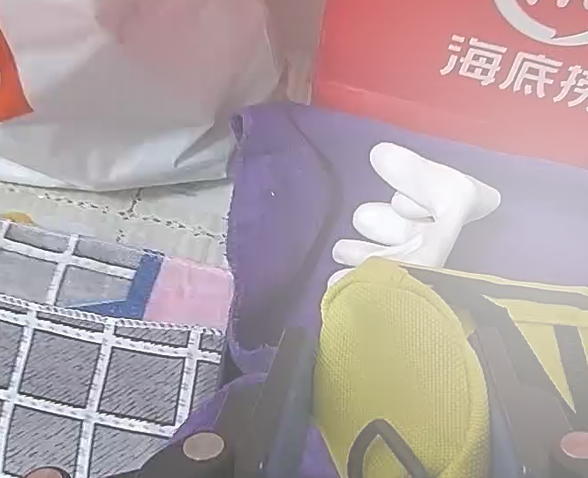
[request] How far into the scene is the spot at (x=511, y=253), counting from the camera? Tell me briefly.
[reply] About 11.7 in.
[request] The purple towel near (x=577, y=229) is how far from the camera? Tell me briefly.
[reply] Somewhere near 12.1 in.
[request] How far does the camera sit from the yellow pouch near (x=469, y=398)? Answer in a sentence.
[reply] The camera is 3.5 in from the yellow pouch near (x=469, y=398).
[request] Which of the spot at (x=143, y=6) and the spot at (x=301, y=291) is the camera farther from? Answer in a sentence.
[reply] The farther one is the spot at (x=301, y=291).
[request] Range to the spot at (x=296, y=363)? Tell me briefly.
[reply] 4.0 in, roughly.
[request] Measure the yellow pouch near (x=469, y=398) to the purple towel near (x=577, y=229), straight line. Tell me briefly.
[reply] Around 10.5 in, point to point.
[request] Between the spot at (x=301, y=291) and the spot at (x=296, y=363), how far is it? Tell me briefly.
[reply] roughly 6.1 in
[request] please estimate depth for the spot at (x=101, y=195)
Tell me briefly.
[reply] Roughly 11.5 in from the viewpoint.
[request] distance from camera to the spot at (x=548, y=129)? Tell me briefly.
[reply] Depth: 11.3 in.
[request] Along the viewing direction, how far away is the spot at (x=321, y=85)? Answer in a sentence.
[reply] It's roughly 11.7 in from the lens.
